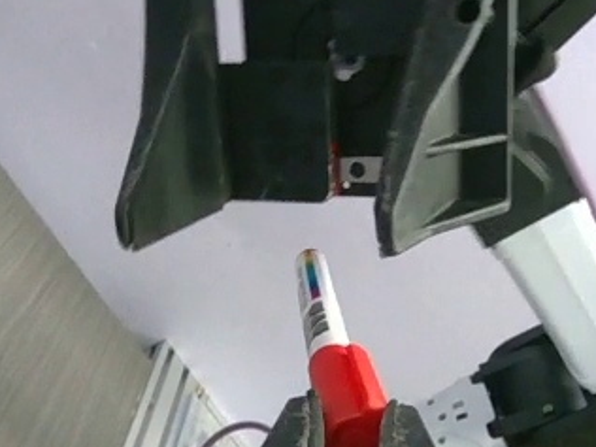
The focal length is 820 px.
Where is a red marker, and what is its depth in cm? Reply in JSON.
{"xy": [346, 383], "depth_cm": 15.2}
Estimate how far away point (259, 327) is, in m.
0.932
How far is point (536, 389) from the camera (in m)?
0.574
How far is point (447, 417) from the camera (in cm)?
59.6
